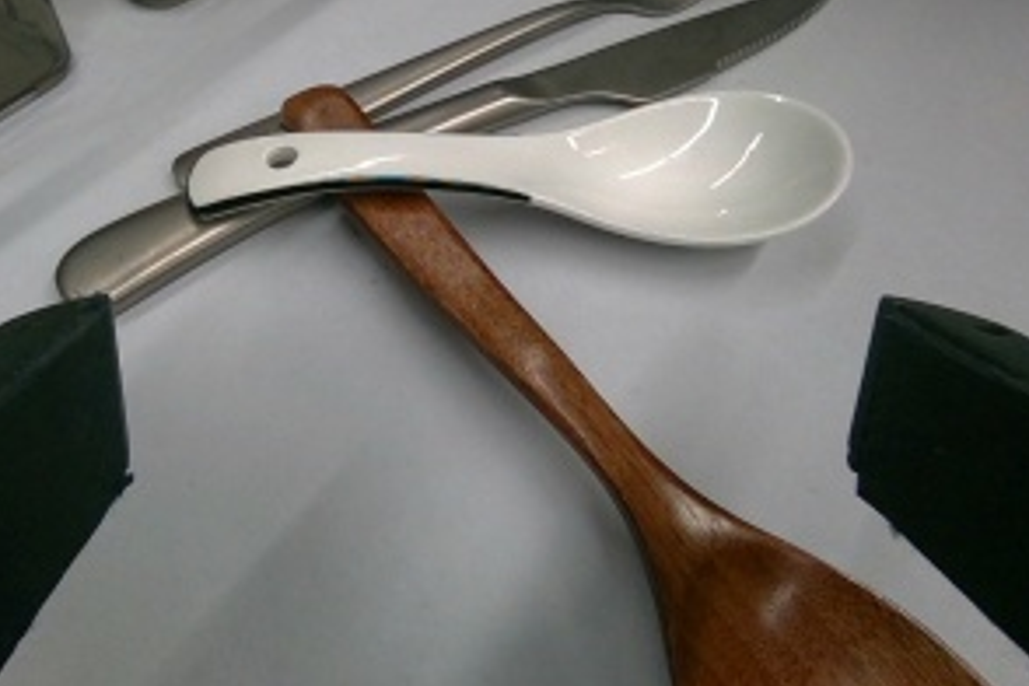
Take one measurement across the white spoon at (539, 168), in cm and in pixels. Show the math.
Physical size ≈ 13.2 cm
Edges: (194, 168), (848, 168)
Size in the image = 848 - 194 = 654 px
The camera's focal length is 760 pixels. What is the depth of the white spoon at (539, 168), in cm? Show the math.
Depth = focal length * physical size / size in the image = 760 * 13.2 / 654 = 15.3 cm
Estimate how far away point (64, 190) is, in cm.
16.5
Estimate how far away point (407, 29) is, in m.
0.204
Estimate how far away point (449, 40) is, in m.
0.202
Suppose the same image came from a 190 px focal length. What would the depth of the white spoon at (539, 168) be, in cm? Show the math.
Depth = focal length * physical size / size in the image = 190 * 13.2 / 654 = 3.8 cm
